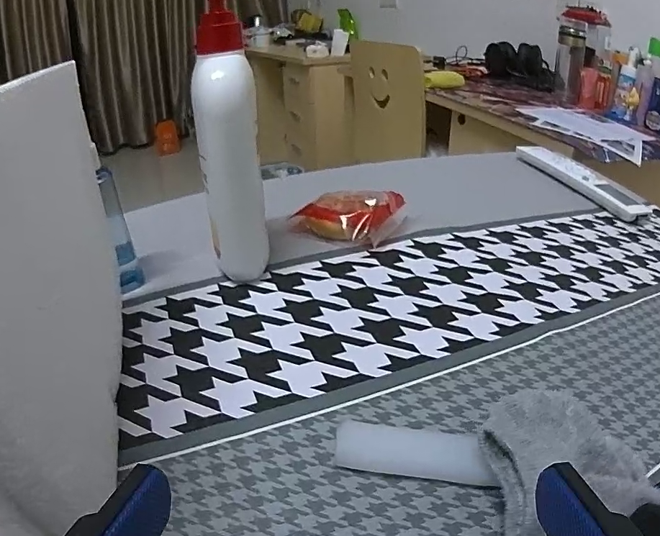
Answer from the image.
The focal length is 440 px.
From where the picture was taken, the spot at 272,88 is about 94.6 inches away.
Measured point to point, the spot at 286,103 and the spot at 459,165 are 66.0 inches apart.
From the viewpoint of this photo, the spot at 155,76 is 124.6 inches away.
The 3D distance between the spot at 272,88 and the spot at 417,96 comes to 64.9 inches.
The estimated depth of the spot at 417,96 from the camera is 38.5 inches.
